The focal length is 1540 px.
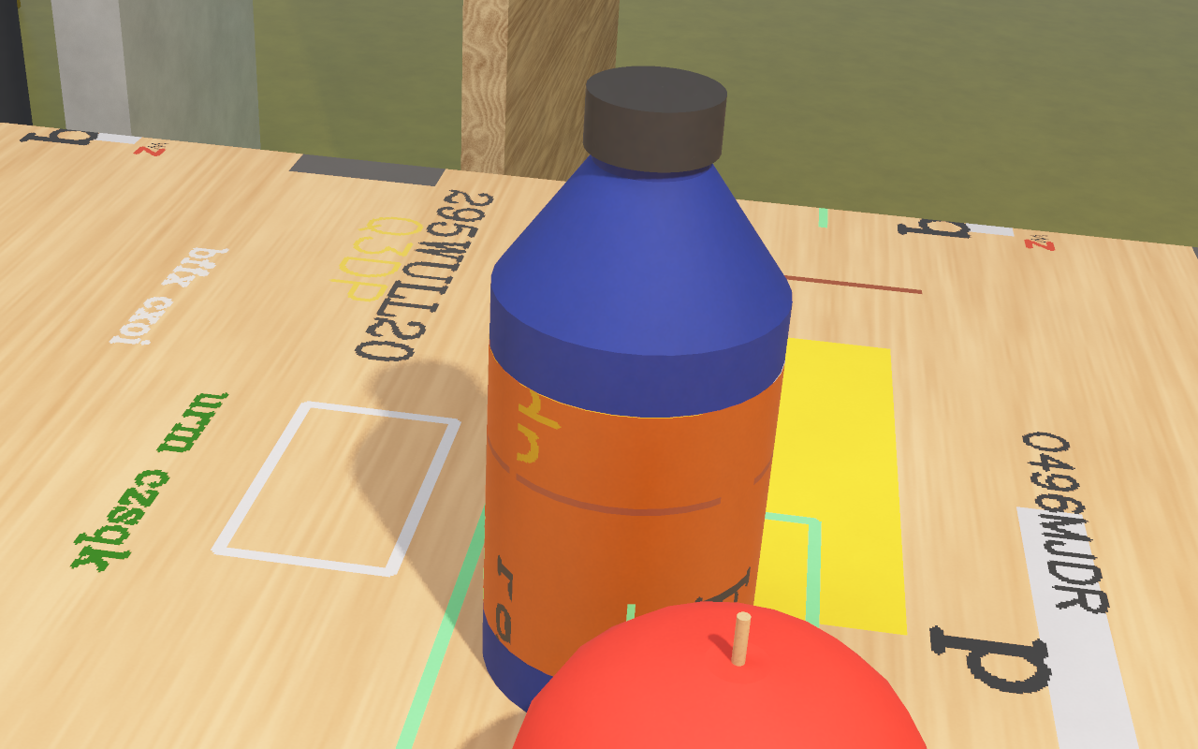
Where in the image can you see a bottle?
(628,385)

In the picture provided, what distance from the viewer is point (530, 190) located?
2.177ft

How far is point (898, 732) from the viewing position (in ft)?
0.913

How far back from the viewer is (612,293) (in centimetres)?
32.1

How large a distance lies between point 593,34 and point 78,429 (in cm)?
134.8

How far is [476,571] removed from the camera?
1.393 ft

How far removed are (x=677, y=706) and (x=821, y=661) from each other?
1.20 inches

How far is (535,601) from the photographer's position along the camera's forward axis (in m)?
0.358

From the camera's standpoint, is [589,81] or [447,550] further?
[447,550]

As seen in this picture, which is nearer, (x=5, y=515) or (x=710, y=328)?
(x=710, y=328)

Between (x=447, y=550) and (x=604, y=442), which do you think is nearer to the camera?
(x=604, y=442)

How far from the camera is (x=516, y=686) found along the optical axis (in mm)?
375

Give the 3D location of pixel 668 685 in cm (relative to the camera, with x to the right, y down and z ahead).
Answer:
(1.2, 5.5, 27.3)

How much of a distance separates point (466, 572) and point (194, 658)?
0.077m

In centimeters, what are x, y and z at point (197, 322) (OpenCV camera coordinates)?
(-14.1, -1.8, 54.2)

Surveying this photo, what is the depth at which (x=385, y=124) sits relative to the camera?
2.447 m

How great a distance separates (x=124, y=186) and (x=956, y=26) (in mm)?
2712

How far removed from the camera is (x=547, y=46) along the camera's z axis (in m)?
1.420
